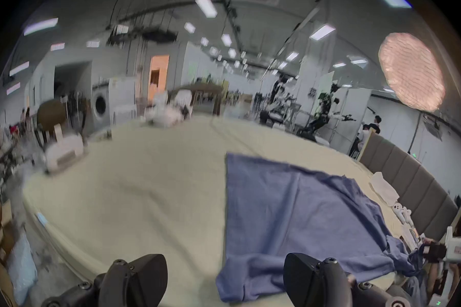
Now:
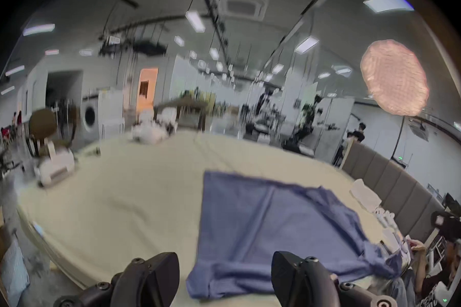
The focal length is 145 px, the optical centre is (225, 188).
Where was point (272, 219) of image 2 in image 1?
[302, 208]
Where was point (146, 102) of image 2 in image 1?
[157, 91]
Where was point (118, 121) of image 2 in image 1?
[130, 108]
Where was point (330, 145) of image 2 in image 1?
[346, 137]
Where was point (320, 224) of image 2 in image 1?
[347, 216]
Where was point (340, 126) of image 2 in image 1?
[356, 118]
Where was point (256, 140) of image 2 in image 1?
[273, 128]
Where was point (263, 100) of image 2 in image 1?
[278, 88]
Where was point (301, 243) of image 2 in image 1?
[332, 234]
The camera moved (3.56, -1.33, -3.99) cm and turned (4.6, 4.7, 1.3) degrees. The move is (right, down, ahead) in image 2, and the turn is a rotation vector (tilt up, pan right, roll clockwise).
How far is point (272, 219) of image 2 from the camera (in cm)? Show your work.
In image 1: (302, 208)
Lens distortion: too large to triangulate
Depth ~ 36.9 cm
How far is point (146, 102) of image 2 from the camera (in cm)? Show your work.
In image 1: (157, 91)
Lens distortion: too large to triangulate
Depth ~ 565.6 cm
